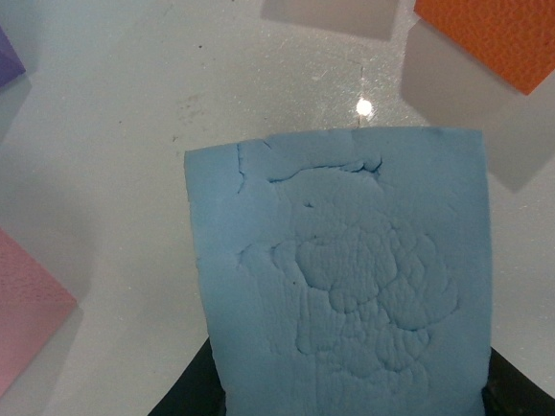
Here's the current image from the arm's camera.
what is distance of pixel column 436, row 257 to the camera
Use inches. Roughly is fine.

~3 in

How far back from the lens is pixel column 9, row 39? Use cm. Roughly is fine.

~20 cm

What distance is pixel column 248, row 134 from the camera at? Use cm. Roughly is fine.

~17 cm

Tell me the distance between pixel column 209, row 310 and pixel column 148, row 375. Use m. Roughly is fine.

~0.10 m

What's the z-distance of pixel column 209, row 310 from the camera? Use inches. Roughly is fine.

~3 in

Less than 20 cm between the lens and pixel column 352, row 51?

yes

